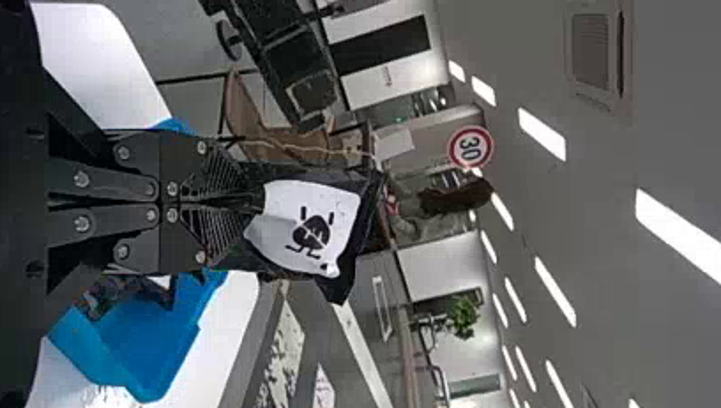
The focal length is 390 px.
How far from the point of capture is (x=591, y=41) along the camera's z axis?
2864 mm

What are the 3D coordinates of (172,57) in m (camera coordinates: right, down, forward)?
(-1.104, -0.863, 2.249)

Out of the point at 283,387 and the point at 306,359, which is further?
the point at 306,359

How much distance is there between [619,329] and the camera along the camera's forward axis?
3675 millimetres

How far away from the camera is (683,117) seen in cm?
220.3

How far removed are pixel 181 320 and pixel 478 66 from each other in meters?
6.199

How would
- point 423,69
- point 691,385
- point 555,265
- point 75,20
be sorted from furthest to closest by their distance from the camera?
point 423,69, point 555,265, point 691,385, point 75,20

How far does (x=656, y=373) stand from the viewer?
3213 mm

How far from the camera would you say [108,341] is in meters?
0.435

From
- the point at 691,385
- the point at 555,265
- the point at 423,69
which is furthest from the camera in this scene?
the point at 423,69

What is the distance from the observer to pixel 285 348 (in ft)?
8.749

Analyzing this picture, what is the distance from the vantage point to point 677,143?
2.288m

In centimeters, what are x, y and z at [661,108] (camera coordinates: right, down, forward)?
(189.4, -60.1, 234.5)

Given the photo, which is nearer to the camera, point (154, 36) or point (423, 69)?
point (154, 36)

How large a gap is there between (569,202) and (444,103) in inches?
184.32

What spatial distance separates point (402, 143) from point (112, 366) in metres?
2.061

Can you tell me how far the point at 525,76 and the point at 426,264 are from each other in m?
6.147

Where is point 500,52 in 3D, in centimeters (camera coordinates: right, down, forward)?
(178.2, -192.9, 478.5)

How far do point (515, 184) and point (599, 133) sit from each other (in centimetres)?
263.1

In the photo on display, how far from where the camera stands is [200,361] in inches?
24.10

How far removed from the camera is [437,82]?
8059 millimetres

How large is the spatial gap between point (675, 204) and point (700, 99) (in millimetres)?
720

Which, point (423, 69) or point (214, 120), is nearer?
point (214, 120)
